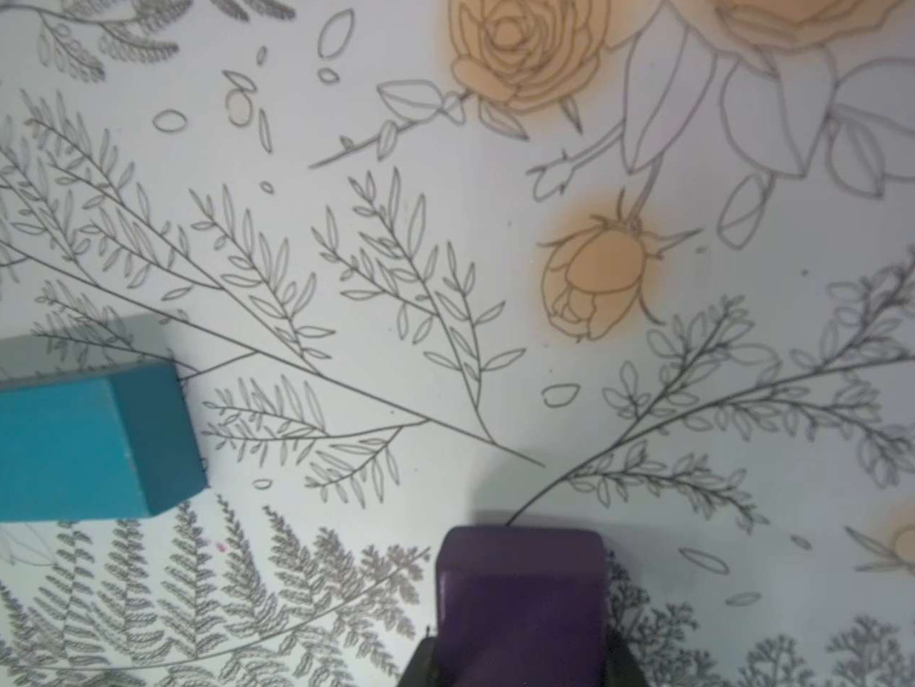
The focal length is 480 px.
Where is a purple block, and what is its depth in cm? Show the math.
Location: (518, 579)
Endpoints: (441, 670), (602, 670)
Apparent span = 602 - 441 = 161 px
True span ~ 2.7 cm
Distance = focal length * true span / apparent span = 480 * 2.7 / 161 = 8.0 cm
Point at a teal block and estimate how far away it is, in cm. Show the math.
Location: (66, 448)
Endpoints: (15, 382), (34, 520)
Apparent span = sqrt((34 - 15)**2 + (520 - 382)**2) = 139 px
True span ~ 3.0 cm
Distance = focal length * true span / apparent span = 480 * 3.0 / 139 = 10.4 cm
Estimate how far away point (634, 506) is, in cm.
8.9
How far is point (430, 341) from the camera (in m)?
0.09
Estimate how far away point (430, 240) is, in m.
0.09
